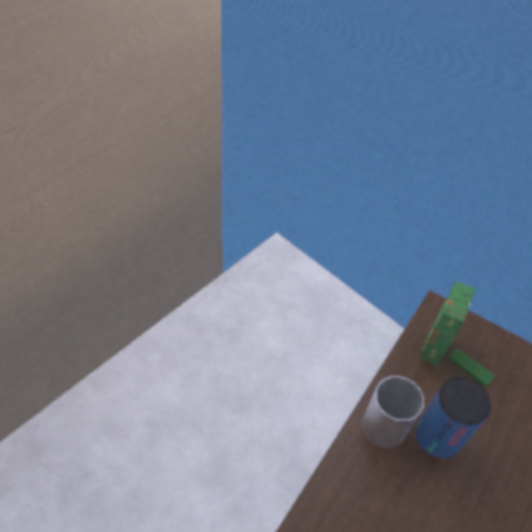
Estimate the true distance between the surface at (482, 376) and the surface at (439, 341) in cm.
roughly 9.8 cm
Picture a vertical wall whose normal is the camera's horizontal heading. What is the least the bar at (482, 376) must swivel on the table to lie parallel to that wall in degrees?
roughly 44°
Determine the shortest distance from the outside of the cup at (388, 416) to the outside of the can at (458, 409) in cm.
roughly 1.2 cm
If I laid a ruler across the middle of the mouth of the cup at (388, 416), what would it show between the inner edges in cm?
roughly 6.1 cm
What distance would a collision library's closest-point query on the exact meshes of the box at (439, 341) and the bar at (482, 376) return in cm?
roughly 1.0 cm
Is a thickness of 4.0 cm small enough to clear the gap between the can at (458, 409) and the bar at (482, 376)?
yes
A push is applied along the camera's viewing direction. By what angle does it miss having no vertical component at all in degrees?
roughly 51°
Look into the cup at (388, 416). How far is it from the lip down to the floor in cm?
roughly 8.7 cm
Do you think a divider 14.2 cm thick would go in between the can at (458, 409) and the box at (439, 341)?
no
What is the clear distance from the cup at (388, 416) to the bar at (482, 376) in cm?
roughly 12.8 cm
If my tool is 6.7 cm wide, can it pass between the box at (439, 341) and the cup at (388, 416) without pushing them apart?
yes
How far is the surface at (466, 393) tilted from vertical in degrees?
roughly 90°
